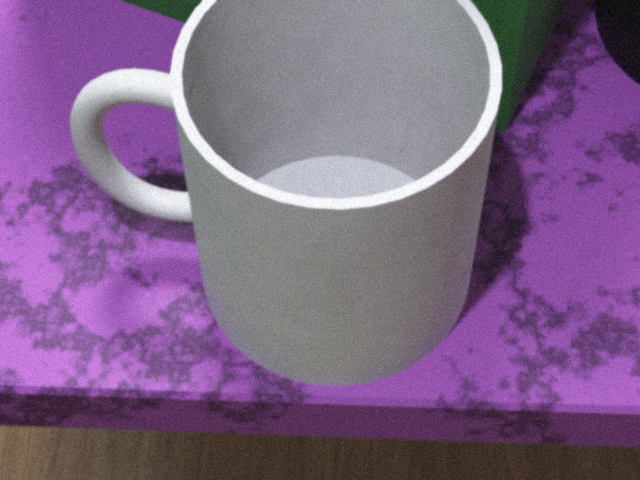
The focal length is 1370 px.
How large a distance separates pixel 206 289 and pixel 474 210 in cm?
9.8

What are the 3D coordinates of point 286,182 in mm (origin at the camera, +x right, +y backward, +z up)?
(-12, -476, 20)

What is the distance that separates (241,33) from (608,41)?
163 mm

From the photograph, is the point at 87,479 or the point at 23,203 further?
the point at 87,479

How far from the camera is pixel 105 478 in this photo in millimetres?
1197

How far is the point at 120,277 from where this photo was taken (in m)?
0.46

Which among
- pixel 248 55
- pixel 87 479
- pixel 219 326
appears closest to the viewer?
pixel 248 55

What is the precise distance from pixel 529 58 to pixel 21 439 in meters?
0.84

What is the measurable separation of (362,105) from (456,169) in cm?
10.3

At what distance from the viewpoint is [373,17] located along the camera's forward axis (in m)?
0.42

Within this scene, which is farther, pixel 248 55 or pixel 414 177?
pixel 414 177

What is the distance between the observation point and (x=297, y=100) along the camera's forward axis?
452 mm

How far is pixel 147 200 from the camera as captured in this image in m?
0.44

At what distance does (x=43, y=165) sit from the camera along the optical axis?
1.595ft

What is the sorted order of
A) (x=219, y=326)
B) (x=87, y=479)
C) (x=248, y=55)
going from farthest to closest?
(x=87, y=479)
(x=219, y=326)
(x=248, y=55)

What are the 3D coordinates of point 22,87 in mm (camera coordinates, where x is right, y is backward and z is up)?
(-109, -504, 56)

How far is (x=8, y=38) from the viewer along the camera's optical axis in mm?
517

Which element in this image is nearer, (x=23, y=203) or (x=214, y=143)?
(x=214, y=143)

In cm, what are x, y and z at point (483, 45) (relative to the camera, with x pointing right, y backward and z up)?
(4.5, -38.0, 5.4)

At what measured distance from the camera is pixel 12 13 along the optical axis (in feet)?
1.72

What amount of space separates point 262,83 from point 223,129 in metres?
0.02

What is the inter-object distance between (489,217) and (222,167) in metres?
0.14

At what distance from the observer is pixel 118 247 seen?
468 mm
